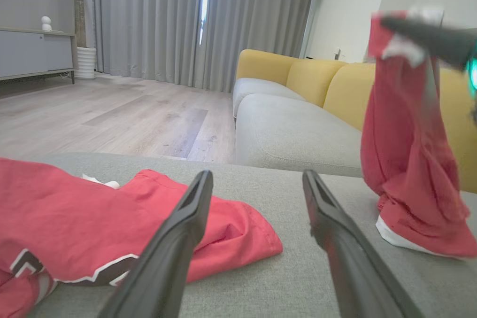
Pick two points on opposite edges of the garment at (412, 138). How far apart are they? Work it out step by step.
Real span ≈ 9.8 cm
Edge pixels: (361, 150), (445, 131)
Apparent span = √((445 − 361)² + (150 − 131)²) = 86 px
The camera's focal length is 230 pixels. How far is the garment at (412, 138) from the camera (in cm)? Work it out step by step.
Depth = focal length × real span ÷ apparent span = 230 × 9.8 ÷ 86 = 26.2 cm
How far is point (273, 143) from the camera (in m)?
0.699
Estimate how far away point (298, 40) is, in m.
3.366
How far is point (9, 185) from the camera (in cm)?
16.5
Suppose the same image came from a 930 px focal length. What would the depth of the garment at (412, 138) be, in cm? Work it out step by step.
Depth = focal length × real span ÷ apparent span = 930 × 9.8 ÷ 86 = 106.0 cm
